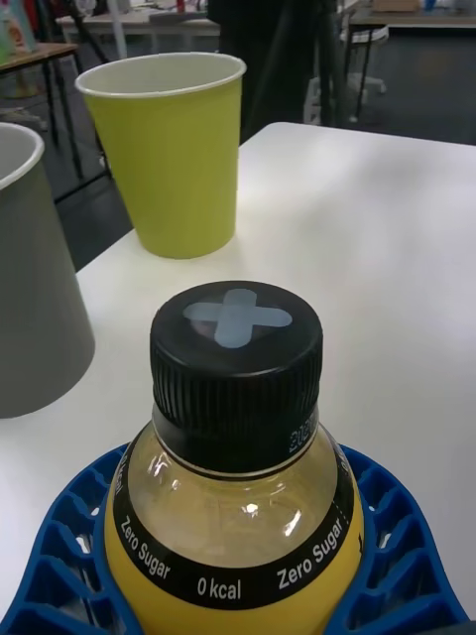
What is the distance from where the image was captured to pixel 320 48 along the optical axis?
125.6cm

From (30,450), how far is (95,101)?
374 millimetres

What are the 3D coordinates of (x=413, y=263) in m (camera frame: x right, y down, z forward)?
(0.249, -0.079, 0.547)

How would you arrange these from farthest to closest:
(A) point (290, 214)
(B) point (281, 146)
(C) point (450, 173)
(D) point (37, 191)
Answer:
(B) point (281, 146) > (C) point (450, 173) > (A) point (290, 214) > (D) point (37, 191)

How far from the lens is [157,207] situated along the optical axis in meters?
0.514

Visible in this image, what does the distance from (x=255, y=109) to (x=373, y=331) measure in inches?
48.08

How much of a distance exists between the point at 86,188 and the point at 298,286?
7.645 feet

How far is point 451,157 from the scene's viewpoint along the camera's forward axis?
0.790 meters

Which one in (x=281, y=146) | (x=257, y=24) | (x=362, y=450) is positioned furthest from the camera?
(x=257, y=24)

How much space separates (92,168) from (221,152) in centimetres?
237.1

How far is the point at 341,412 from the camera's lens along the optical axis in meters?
0.384

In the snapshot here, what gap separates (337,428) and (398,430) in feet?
0.185

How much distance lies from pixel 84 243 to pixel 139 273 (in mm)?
1610

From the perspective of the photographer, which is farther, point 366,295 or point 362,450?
point 366,295

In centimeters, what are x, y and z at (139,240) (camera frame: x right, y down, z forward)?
(-15.5, -12.6, 62.2)

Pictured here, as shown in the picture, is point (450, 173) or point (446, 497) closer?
point (446, 497)

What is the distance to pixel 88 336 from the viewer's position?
436 mm

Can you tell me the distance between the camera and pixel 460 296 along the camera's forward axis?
0.495 meters

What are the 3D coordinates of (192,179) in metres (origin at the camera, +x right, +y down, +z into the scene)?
(-0.055, -0.176, 0.488)

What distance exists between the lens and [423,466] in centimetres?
34.0

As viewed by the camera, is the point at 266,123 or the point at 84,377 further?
the point at 266,123

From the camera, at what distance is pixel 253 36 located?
1.501 meters

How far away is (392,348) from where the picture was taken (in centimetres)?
43.9
